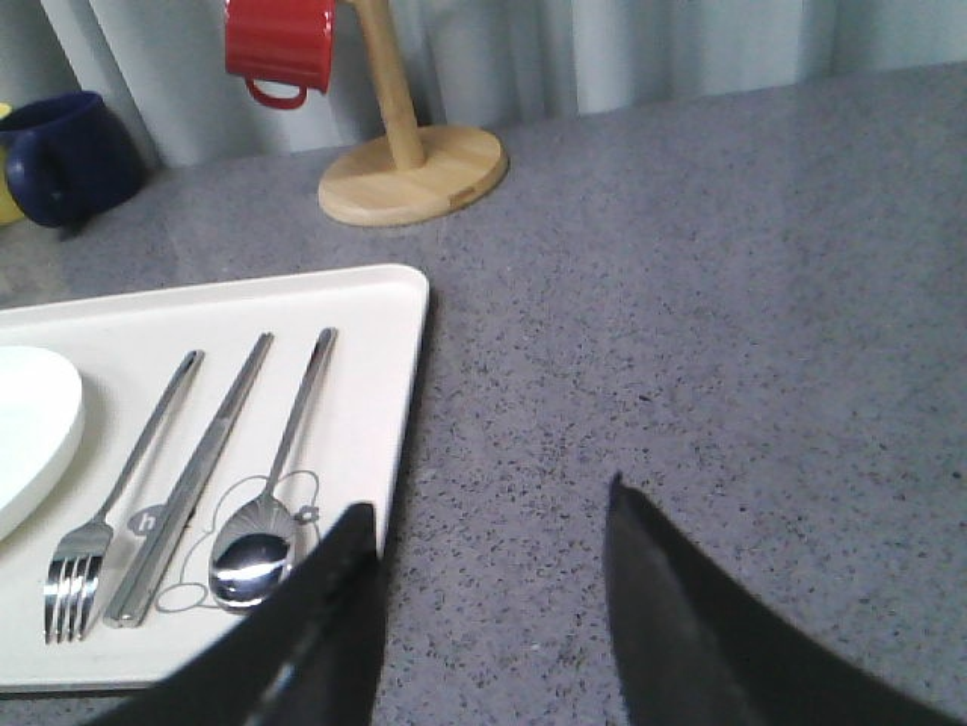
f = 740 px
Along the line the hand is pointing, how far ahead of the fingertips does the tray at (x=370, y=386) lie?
~260 millimeters

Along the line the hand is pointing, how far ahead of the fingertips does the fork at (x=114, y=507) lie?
~206 millimeters

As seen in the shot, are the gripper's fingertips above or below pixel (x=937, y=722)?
above

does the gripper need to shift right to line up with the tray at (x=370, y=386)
no

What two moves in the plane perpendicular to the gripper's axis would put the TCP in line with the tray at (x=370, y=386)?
left: 62 millimeters; down: 86 millimeters

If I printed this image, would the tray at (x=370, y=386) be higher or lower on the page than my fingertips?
higher

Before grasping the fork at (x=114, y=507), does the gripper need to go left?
yes

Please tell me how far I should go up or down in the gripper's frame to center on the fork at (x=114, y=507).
down: 125 millimeters

